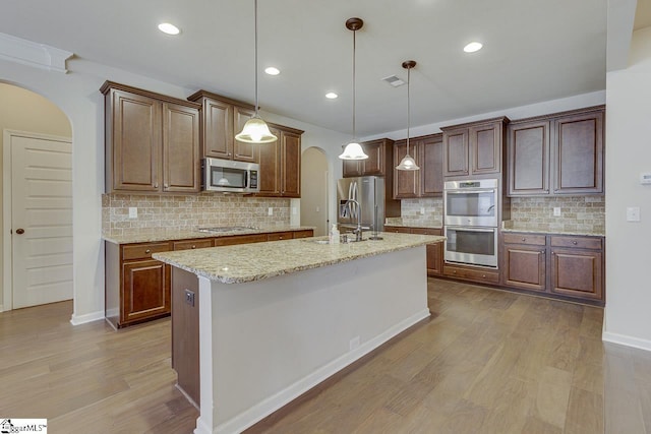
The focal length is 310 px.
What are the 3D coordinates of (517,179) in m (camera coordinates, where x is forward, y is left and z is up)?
(4.28, -2.63, 0.52)

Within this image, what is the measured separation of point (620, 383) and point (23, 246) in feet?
18.6

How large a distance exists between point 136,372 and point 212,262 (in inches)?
47.5

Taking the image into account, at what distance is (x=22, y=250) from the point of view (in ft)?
11.8

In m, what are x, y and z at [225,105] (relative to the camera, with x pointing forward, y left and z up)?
(3.78, 1.21, 1.36)

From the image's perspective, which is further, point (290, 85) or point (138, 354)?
point (290, 85)

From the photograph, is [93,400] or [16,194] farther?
[16,194]

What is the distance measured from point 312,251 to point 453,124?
4.10 m

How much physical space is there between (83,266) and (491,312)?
430cm

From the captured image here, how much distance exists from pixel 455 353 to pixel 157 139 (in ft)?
11.4

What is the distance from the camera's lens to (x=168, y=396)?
6.27 ft

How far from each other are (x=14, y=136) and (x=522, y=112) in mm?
6400

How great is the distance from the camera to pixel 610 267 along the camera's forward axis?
265cm

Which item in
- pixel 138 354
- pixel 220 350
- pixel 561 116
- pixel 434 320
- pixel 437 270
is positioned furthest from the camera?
pixel 437 270

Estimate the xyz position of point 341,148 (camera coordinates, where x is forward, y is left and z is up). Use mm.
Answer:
(6031, -305, 1319)

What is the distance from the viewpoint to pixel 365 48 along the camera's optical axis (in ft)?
9.18

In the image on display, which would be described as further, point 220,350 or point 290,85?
point 290,85

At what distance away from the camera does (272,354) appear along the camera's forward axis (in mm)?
1792

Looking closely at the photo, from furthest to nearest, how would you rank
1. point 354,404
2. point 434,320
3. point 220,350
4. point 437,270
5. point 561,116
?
1. point 437,270
2. point 561,116
3. point 434,320
4. point 354,404
5. point 220,350

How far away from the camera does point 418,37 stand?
2.62m

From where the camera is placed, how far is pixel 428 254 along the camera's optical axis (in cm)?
498

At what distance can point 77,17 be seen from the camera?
2.38 metres

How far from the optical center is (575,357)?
240 cm
